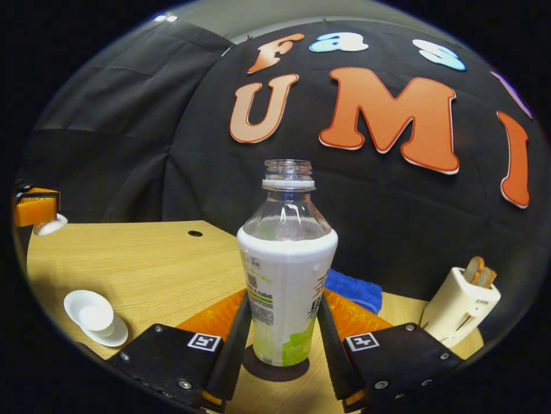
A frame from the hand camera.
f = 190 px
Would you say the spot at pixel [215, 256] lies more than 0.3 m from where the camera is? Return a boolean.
true

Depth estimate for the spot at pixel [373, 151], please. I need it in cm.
34.6 cm

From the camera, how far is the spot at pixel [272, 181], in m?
0.096 m

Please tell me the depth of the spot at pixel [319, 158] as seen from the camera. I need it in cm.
42.3 cm

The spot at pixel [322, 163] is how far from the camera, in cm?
42.1 cm

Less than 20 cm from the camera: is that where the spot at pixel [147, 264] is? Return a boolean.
false

